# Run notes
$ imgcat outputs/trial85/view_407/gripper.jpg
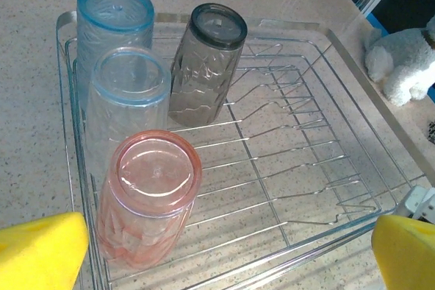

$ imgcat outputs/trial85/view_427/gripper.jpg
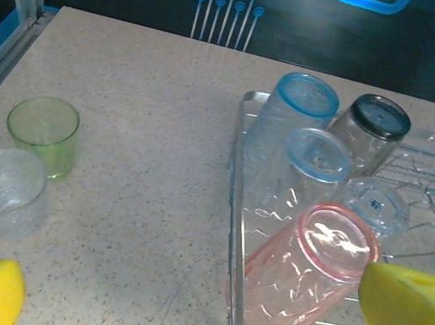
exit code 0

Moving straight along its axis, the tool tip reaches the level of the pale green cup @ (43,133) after 309 mm.
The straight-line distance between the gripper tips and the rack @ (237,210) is 215 mm.
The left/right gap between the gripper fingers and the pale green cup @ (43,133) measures 180 mm to the left.
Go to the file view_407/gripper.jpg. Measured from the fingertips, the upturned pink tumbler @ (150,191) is 97 mm away.
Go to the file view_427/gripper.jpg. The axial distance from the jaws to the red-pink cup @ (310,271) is 102 mm.
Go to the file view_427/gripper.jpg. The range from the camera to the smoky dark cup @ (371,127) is 332 mm.
